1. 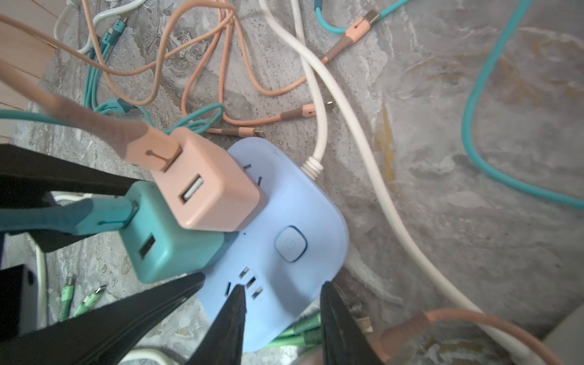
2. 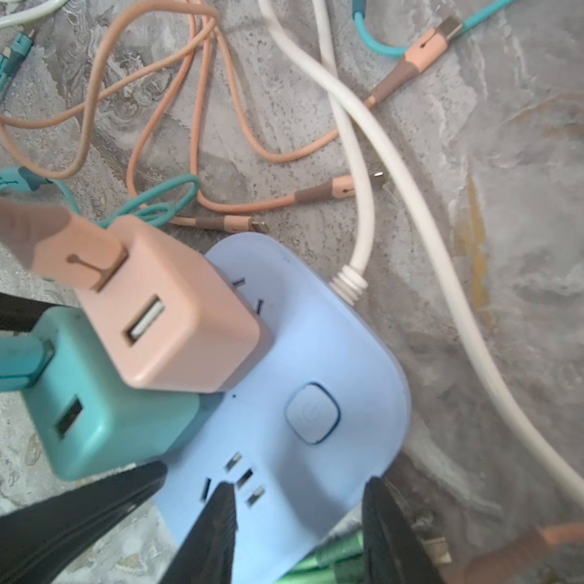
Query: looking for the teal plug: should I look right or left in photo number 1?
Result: Left
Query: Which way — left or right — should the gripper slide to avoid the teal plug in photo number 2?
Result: Right
